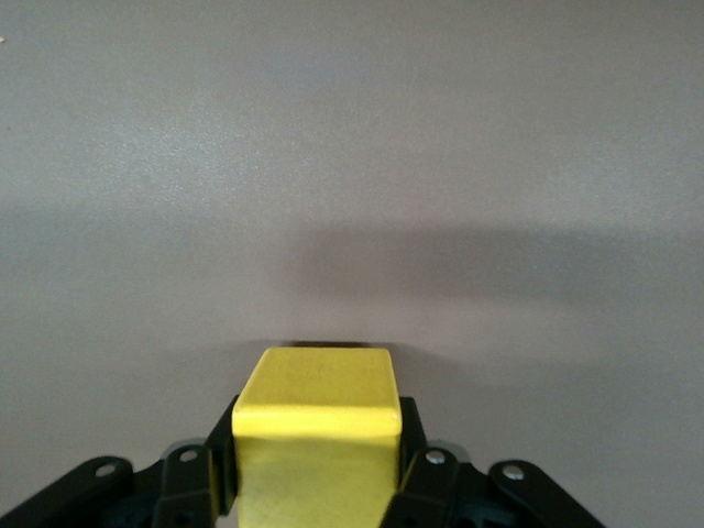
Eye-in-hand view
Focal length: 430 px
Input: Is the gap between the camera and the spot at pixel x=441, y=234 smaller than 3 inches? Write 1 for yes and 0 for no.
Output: 0
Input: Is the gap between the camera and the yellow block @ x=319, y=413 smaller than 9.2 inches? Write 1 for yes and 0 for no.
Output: 1
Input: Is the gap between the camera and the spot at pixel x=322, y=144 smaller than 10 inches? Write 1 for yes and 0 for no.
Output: 1
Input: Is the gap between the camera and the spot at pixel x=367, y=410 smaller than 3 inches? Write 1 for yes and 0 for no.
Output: 0
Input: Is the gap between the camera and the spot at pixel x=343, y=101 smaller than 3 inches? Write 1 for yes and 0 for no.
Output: 0
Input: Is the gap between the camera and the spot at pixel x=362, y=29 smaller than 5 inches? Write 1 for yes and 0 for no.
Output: 0
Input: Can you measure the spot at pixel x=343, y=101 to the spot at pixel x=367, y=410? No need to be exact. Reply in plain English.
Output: 5 inches or so.
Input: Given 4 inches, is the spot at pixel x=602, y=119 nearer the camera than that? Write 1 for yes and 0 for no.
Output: 0
